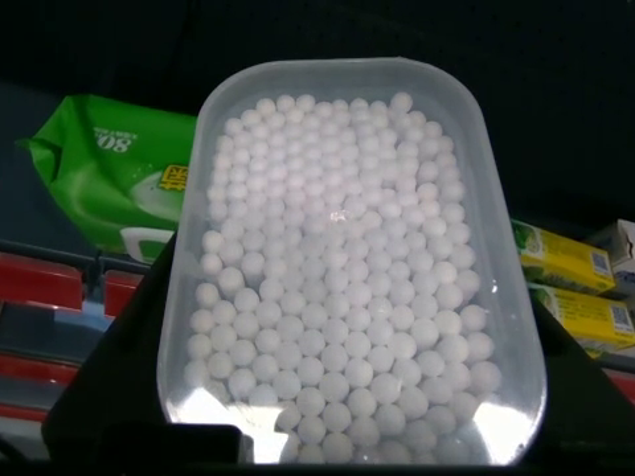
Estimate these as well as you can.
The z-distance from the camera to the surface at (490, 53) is 47 centimeters.
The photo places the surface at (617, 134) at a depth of 52 centimeters.
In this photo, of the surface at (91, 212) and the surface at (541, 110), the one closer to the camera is the surface at (91, 212).
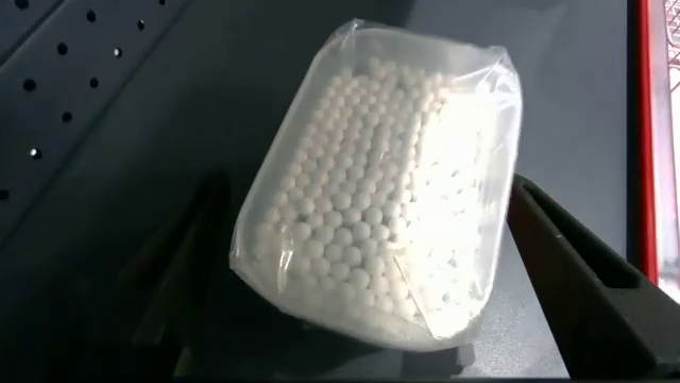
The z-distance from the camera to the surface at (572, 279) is 8 centimeters.
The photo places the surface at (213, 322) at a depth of 16 centimeters.
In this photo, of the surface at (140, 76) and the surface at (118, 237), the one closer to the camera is the surface at (118, 237).
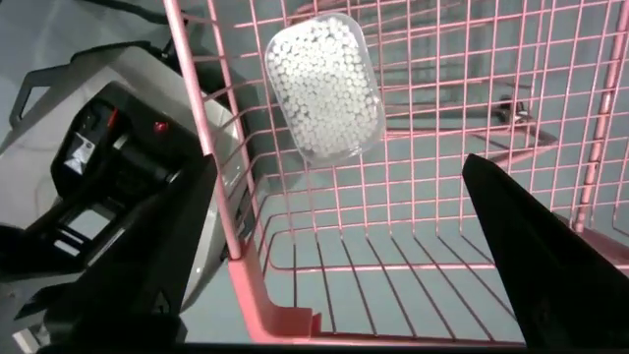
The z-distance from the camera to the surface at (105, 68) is 67 centimeters.
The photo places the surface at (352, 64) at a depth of 20 centimeters.
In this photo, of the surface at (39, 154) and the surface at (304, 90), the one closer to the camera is the surface at (304, 90).
